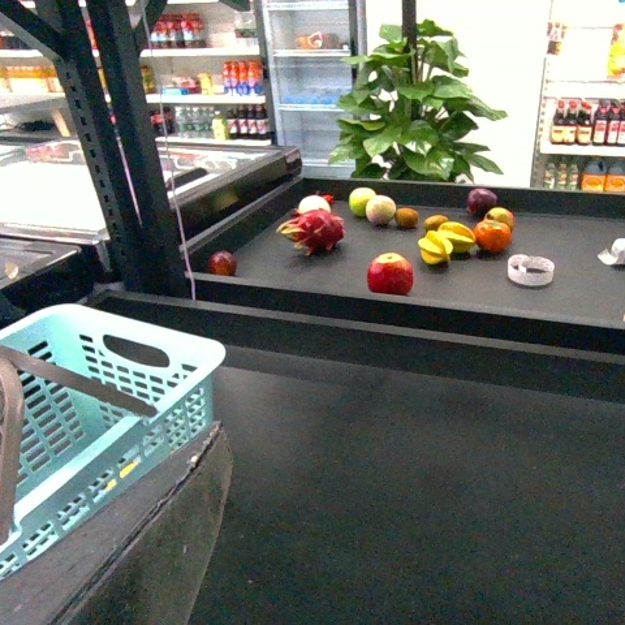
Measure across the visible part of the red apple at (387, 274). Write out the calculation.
Physical span ≈ 9.0 cm
Edges: (367, 274), (413, 274)
Apparent span = 413 − 367 = 46 px
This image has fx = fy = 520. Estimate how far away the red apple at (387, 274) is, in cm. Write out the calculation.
Depth = focal length × physical span / apparent span = 520 × 9.0 / 46 = 101.7 cm
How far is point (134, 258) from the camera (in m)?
0.938
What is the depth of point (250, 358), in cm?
86.5
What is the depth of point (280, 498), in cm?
61.8
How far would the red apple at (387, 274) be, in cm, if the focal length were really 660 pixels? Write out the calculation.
Depth = focal length × physical span / apparent span = 660 × 9.0 / 46 = 129.1 cm
